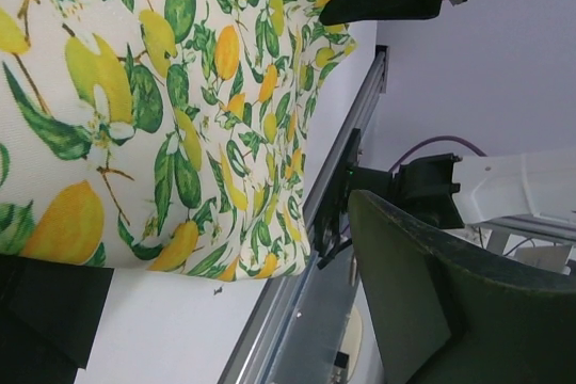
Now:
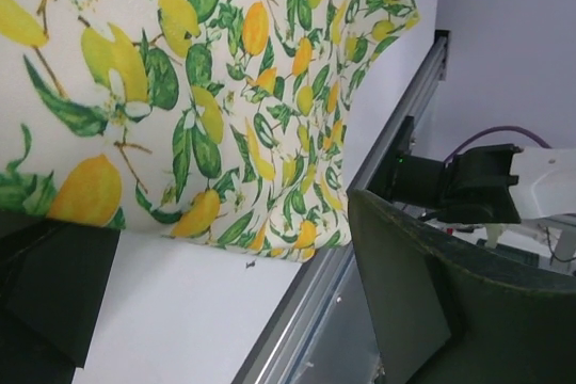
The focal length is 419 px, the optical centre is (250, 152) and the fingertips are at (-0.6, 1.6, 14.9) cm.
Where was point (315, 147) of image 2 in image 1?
[278, 176]
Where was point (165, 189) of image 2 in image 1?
[147, 220]
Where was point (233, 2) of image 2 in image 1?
[206, 24]
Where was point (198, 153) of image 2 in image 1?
[180, 180]
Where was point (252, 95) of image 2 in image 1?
[225, 121]
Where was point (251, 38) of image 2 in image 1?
[223, 62]
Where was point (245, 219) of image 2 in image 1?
[219, 251]
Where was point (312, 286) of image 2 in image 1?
[274, 303]
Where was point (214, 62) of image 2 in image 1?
[191, 84]
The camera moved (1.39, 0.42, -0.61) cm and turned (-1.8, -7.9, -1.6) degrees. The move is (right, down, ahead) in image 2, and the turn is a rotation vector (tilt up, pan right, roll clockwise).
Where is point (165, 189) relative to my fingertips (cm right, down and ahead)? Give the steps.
Same point in image 1: (147, 220)
Lens distortion: small
Without the rotation = (147, 220) rotated by (1.8, 7.9, 1.6) degrees = (205, 203)
Parallax in x = 205 − 165 = 40 px
Pixels from centre = 205 − 250 = -45 px
Depth = (focal length × move right − pixels from centre × move ahead) ÷ parallax = (419 × 1.39 − (-45) × (-0.61)) ÷ 40 = (582.41 − 27.45) ÷ 40 = 554.96 ÷ 40 = 13.9 cm
Right of the camera = (x − centre x) × depth ÷ focal length = (165 − 250) × 13.9 ÷ 419 = -2.8 cm
Down from the camera = (y − centre y) × depth ÷ focal length = (189 − 152) × 13.9 ÷ 419 = 1.2 cm
From the fingertips = (right, down, depth) − fingertips = (-2.8, 1.2, 13.9) − (-0.6, 1.6, 14.9) = (-2.2, -0.4, -1.0) cm
Between the fingers? maybe
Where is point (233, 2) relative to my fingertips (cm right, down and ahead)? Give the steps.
Same point in image 1: (206, 24)
Lens distortion: small
Without the rotation = (206, 24) rotated by (1.8, 7.9, 1.6) degrees = (268, 10)
Parallax in x = 268 − 233 = 35 px
Pixels from centre = 268 − 250 = 18 px
Depth = (focal length × move right − pixels from centre × move ahead) ÷ parallax = (419 × 1.39 − 18 × (-0.61)) ÷ 35 = (582.41 − (-10.98)) ÷ 35 = 593.39 ÷ 35 = 17.0 cm
Right of the camera = (x − centre x) × depth ÷ focal length = (233 − 250) × 17.0 ÷ 419 = -0.7 cm
Down from the camera = (y − centre y) × depth ÷ focal length = (2 − 152) × 17.0 ÷ 419 = -6.1 cm
From the fingertips = (right, down, depth) − fingertips = (-0.7, -6.1, 17.0) − (-0.6, 1.6, 14.9) = (-0.1, -7.7, 2.1) cm
Between the fingers? no
